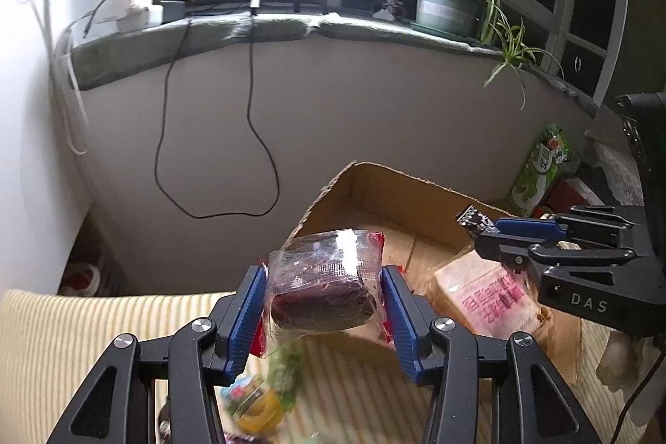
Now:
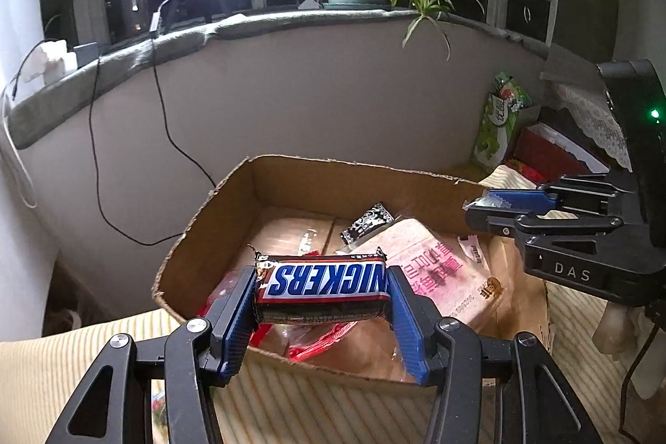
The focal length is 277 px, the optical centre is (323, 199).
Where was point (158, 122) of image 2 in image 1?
[239, 99]
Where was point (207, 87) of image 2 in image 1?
[297, 77]
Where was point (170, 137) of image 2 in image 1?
[249, 117]
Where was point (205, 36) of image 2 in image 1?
[308, 27]
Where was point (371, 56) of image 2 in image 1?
[449, 85]
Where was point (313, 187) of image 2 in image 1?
[405, 202]
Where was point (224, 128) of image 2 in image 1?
[303, 121]
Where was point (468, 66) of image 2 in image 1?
[527, 112]
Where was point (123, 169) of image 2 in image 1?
[189, 137]
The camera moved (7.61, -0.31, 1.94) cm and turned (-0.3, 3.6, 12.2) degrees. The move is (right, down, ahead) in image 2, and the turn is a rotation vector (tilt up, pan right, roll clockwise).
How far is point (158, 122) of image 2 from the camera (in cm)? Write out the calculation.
In image 1: (239, 99)
Lens distortion: too large to triangulate
Depth ≈ 36.8 cm
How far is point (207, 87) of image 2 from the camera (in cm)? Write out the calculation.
In image 1: (297, 77)
Lens distortion: too large to triangulate
Depth ≈ 37.8 cm
